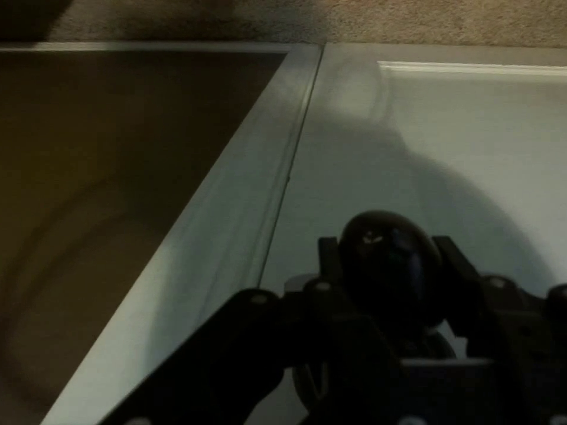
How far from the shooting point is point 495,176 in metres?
0.379

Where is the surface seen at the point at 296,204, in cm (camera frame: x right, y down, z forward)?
(1.0, -0.6, 33.7)

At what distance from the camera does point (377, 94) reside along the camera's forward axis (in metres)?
0.612

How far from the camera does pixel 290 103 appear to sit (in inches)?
22.76

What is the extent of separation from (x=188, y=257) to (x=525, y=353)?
0.712ft

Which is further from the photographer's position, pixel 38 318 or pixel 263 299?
pixel 38 318

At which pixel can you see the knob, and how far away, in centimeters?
[390,249], 14.6 centimeters

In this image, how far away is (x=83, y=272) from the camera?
0.936ft

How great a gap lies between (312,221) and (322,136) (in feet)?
0.592

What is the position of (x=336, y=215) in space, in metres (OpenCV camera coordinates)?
(0.040, 0.002, 0.321)

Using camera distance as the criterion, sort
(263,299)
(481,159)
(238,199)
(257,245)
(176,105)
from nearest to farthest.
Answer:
1. (263,299)
2. (257,245)
3. (238,199)
4. (481,159)
5. (176,105)

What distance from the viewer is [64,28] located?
1.043 m

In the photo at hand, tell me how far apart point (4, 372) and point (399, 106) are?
50.0cm

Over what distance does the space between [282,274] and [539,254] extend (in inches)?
6.66

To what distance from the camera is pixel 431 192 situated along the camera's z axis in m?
0.352

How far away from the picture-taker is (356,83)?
66.3 centimetres

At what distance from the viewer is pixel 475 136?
18.45 inches

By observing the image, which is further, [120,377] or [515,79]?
[515,79]
